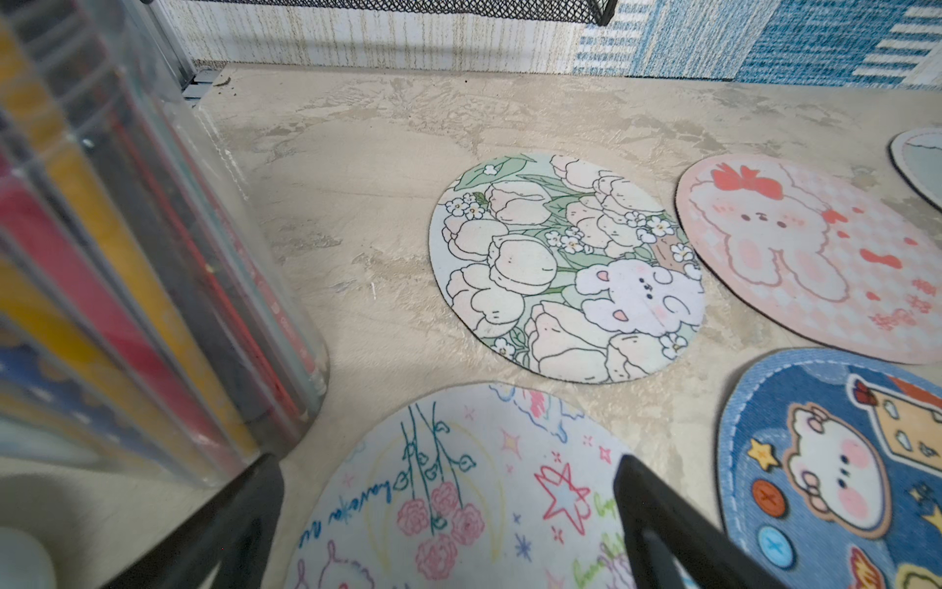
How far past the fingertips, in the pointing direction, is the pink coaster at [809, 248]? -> Close to 0.147 metres.
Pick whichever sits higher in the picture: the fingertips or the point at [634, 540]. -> In the picture, the fingertips appear higher than the point at [634, 540].
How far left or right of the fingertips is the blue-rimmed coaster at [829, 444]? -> Estimate: 0.178 metres to the right.
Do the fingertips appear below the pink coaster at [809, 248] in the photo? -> Yes.
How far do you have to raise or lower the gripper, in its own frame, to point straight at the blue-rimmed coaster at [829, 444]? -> The gripper's vertical error to the blue-rimmed coaster at [829, 444], expressed in its own frame, is 0.046 metres down.
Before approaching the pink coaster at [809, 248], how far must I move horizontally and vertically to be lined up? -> Approximately 0.241 metres to the right and 0.009 metres up.
